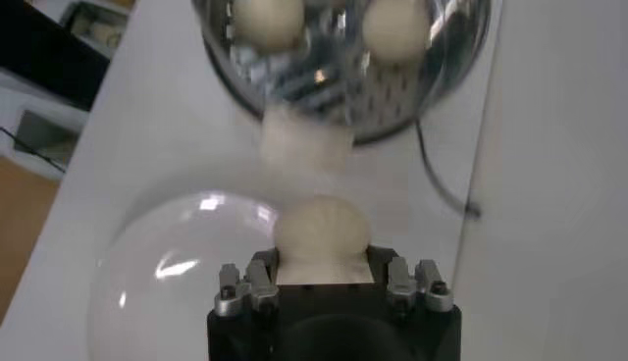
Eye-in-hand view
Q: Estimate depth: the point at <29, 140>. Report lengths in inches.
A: 37.6 inches
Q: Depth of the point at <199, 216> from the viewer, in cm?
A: 44.8 centimetres
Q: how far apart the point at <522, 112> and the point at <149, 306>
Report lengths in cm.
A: 67.1 centimetres
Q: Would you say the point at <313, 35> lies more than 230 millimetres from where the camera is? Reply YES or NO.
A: YES
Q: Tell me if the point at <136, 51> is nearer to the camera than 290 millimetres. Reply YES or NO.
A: NO
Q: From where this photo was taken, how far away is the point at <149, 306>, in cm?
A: 43.4 centimetres
